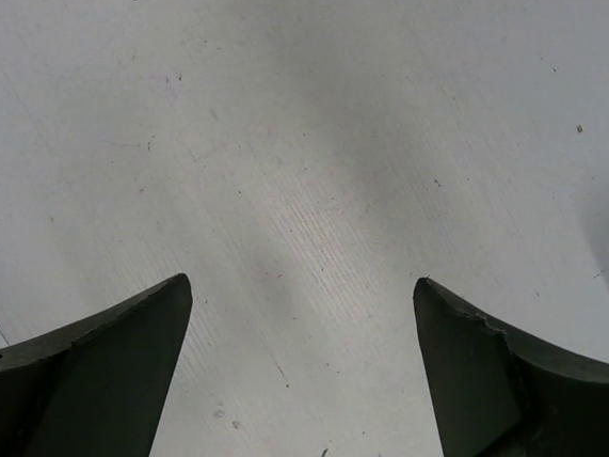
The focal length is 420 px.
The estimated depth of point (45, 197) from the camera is 31 centimeters.
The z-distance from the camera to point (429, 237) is 34 centimeters.
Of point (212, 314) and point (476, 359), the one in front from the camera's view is point (476, 359).
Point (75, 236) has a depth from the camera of 31 centimeters.
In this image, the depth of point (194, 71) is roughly 32 centimeters.
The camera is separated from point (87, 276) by 31 centimeters.
